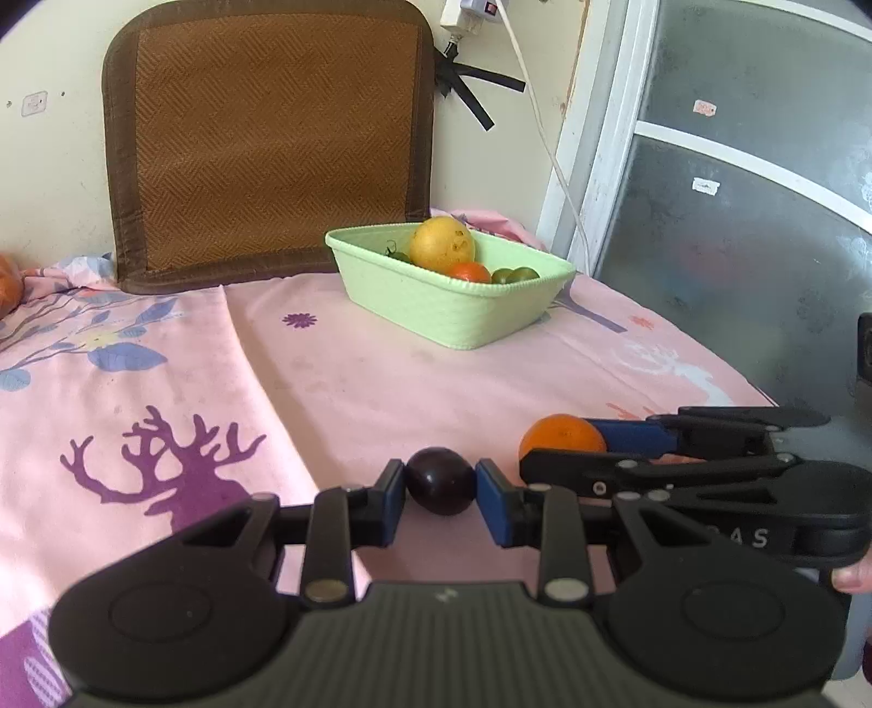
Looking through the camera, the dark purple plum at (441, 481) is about 0.144 m away.
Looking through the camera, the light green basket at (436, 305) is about 0.263 m away.
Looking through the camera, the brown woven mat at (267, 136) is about 0.354 m away.
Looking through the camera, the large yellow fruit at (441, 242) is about 0.364 m away.
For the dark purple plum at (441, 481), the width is 0.028 m.
